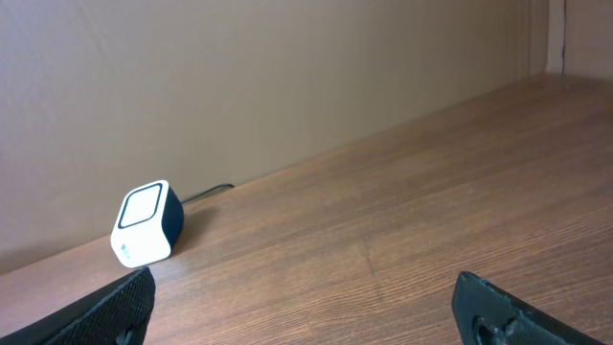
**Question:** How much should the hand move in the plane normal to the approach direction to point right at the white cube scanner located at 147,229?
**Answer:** Left: 0.238 meters, then down: 0.203 meters

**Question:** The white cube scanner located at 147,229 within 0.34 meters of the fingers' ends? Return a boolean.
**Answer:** False

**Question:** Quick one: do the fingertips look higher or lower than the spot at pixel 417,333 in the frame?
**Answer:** Higher

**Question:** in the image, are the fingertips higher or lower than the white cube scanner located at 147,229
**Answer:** Lower

